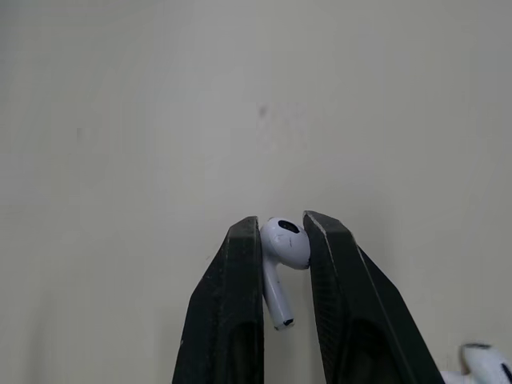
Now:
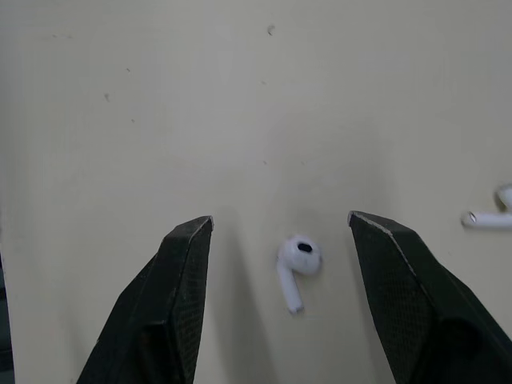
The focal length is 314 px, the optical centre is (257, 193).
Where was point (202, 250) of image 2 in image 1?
on the gripper
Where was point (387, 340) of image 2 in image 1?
on the gripper
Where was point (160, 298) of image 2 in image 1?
on the gripper
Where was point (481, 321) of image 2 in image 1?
on the gripper
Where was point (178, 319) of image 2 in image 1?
on the gripper
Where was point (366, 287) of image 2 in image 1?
on the gripper
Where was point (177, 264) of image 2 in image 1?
on the gripper
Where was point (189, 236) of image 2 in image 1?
on the gripper
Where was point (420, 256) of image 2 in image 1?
on the gripper
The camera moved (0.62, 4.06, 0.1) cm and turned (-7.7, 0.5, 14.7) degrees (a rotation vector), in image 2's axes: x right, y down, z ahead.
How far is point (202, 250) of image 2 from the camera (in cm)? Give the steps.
Match in image 1: it moves with the camera, so can't triangulate
Depth by eye ~ 9.1 cm
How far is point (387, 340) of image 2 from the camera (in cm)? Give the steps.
Match in image 1: it moves with the camera, so can't triangulate
Depth by eye ~ 7.7 cm
